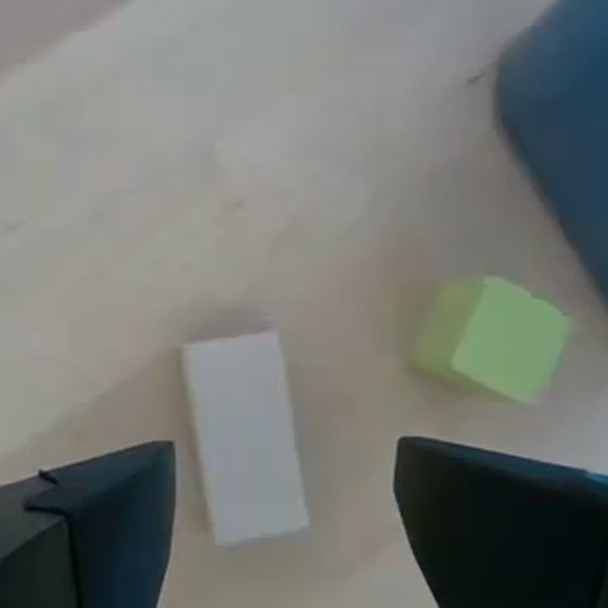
Looking at the picture, what's the actual width of the green cube?
(A) 5.9 centimetres
(B) 3.9 centimetres
(B) 3.9 centimetres
Please compute the straight-line distance between the tan bar at (249, 435) and the green cube at (490, 336).
(A) 1.7 centimetres
(B) 3.6 centimetres
(C) 7.6 centimetres
(D) 0.8 centimetres
(C) 7.6 centimetres
